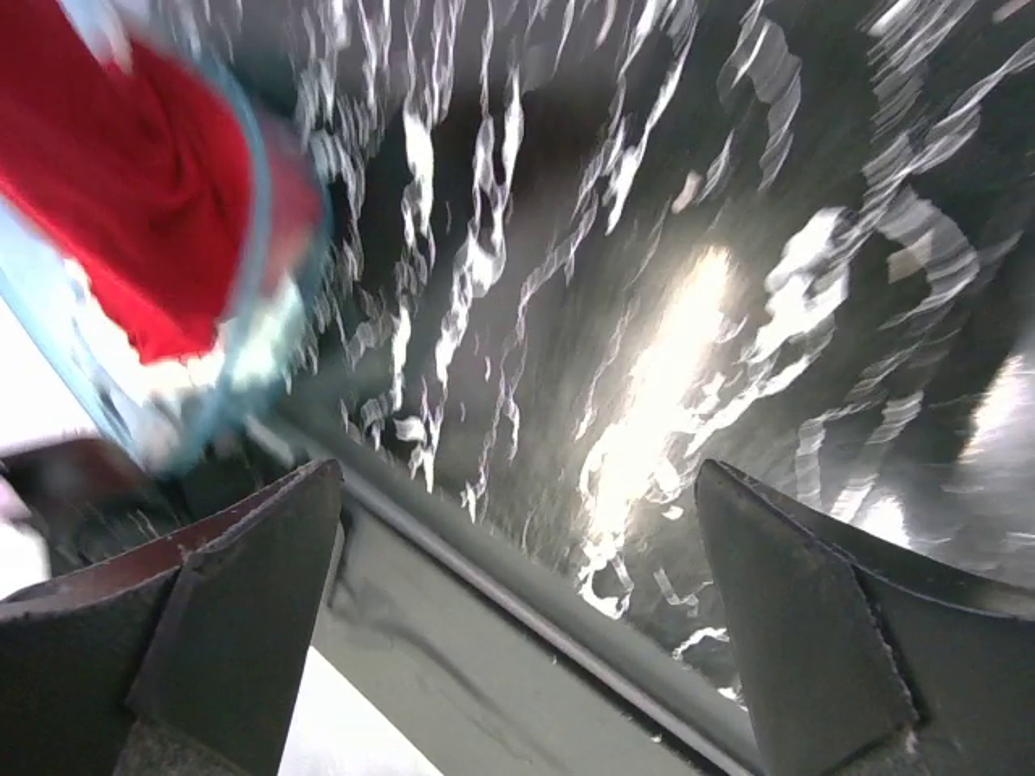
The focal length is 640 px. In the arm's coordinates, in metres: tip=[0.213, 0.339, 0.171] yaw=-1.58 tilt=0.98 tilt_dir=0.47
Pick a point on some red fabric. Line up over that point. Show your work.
Red fabric: pixel (123, 162)
Going straight down, the gripper lands at: (719, 425)
Gap right in the picture: about -0.289 m
Gap up in the picture: about 0.138 m
Picture right, in the arm's axes = (cos(yaw), sin(yaw)) = (cos(-1.58), sin(-1.58)) = (-0.009, -1.000)
Picture up, in the arm's axes = (-sin(yaw), cos(yaw)) = (1.000, -0.009)
Move = gap right * picture right + gap up * picture up = -0.289 * (-0.009, -1.000) + 0.138 * (1.000, -0.009) = (0.141, 0.288) m
New position = tip + move = (0.213, 0.339) + (0.141, 0.288) = (0.354, 0.627) m
Length of the move = sqrt(0.141^2 + 0.288^2) = 0.321 m
Lined up already (within 0.02 m)? 0.321 >= 0.02, so no
